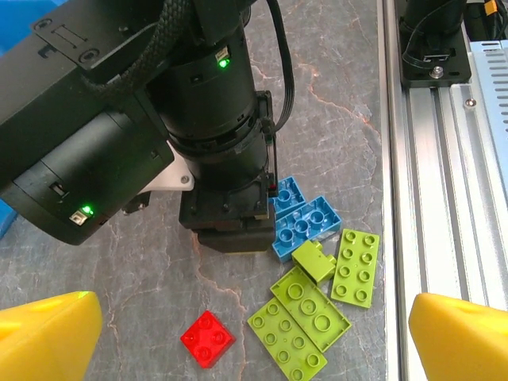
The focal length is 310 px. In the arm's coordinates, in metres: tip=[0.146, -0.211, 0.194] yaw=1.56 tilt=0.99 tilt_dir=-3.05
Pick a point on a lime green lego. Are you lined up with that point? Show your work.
Lime green lego: at (297, 356)
Spot straight below the gripper: (292, 346)
Offset right in the image ≈ 0.003 m
Offset up in the image ≈ -0.007 m
Image right, in the arm's axes = (cos(yaw), sin(yaw)) = (cos(1.56), sin(1.56)) = (0.011, 1.000)
Image up, in the arm's axes = (-sin(yaw), cos(yaw)) = (-1.000, 0.011)
Move = offset right × image right + offset up × image up = 0.003 × (0.011, 1.000) + (-0.007) × (-1.000, 0.011) = (0.007, 0.003) m
Target = tip + move = (0.146, -0.211) + (0.007, 0.003) = (0.153, -0.208) m
Distance to move = √(0.007² + 0.003²) = 0.008 m
Lined up (within 0.02 m)? 0.008 < 0.02, so yes
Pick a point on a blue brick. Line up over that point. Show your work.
Blue brick: at (314, 221)
Spot straight below the gripper: (292, 346)
Offset right in the image ≈ 0.028 m
Offset up in the image ≈ 0.102 m
Image right, in the arm's axes = (cos(yaw), sin(yaw)) = (cos(1.56), sin(1.56)) = (0.011, 1.000)
Image up, in the arm's axes = (-sin(yaw), cos(yaw)) = (-1.000, 0.011)
Move = offset right × image right + offset up × image up = 0.028 × (0.011, 1.000) + 0.102 × (-1.000, 0.011) = (-0.102, 0.029) m
Target = tip + move = (0.146, -0.211) + (-0.102, 0.029) = (0.044, -0.182) m
Distance to move = √((-0.102)² + 0.029²) = 0.106 m
Lined up before moving (within 0.02 m)? 0.106 ≥ 0.02, so no
